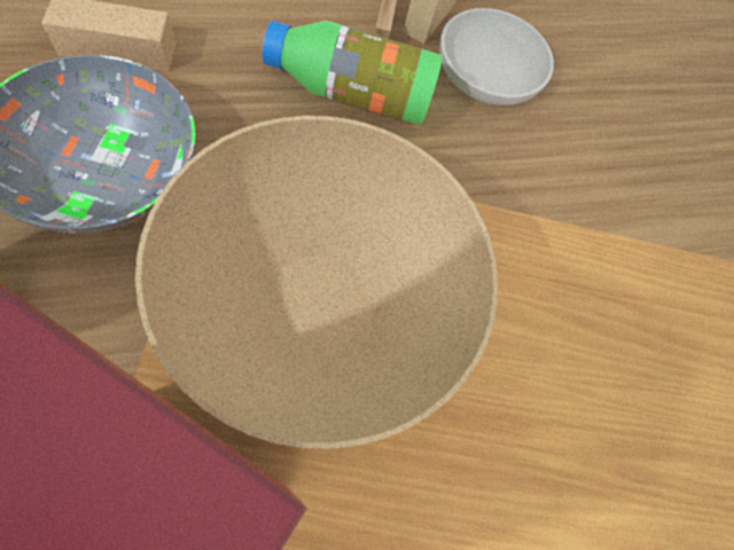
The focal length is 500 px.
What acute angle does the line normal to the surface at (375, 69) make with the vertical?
~38 degrees.
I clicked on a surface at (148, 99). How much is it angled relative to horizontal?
~51 degrees.
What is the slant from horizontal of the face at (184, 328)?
~58 degrees.
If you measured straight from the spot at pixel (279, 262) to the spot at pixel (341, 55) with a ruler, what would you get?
~0.148 meters.
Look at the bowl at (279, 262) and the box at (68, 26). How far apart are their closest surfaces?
~0.130 meters.
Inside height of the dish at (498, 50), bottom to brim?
~0.013 meters.
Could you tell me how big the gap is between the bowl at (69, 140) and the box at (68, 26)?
~0.031 meters.
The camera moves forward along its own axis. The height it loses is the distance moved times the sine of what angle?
~66 degrees.
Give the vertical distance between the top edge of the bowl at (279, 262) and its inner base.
~0.074 meters.
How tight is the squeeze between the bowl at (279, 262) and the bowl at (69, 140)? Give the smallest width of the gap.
~0.026 meters.
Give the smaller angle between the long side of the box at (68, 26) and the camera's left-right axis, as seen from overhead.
~3 degrees.
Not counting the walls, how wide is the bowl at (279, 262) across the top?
~0.171 meters.
